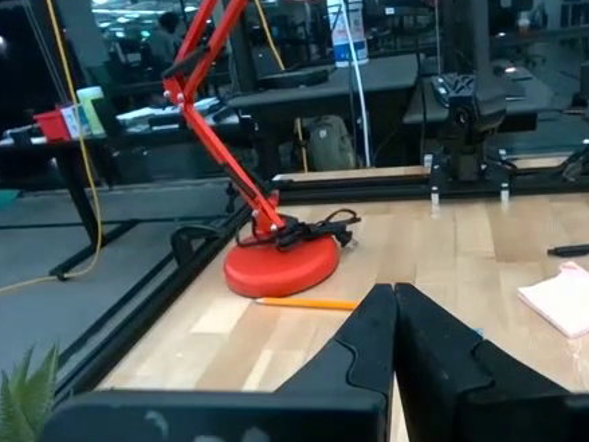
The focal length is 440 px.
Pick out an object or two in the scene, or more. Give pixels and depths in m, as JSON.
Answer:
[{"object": "red lamp", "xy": [278, 258], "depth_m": 0.542}, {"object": "pencil", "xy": [305, 304], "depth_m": 0.486}]

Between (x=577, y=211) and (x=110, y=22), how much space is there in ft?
12.908

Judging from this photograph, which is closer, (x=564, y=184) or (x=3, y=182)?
(x=564, y=184)

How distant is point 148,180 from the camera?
403.1 cm

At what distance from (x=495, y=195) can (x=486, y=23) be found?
0.252 meters

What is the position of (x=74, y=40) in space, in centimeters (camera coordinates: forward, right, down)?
(377.3, -176.2, -145.5)

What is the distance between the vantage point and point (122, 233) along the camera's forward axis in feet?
10.780

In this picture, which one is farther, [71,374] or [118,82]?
[118,82]

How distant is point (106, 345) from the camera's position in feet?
1.521

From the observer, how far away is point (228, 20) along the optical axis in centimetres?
46.4

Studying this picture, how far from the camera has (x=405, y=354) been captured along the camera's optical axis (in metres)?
0.086

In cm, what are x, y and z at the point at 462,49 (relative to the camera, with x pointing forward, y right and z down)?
(60.3, 24.2, -24.8)

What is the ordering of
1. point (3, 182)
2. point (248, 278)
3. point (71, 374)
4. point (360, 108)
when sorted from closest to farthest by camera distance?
point (71, 374) → point (248, 278) → point (360, 108) → point (3, 182)

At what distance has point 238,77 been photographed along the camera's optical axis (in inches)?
45.61

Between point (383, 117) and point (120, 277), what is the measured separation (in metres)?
2.082

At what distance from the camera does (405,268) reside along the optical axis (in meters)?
0.519

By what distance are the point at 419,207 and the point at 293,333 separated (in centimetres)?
33.4

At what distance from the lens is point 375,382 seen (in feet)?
0.193
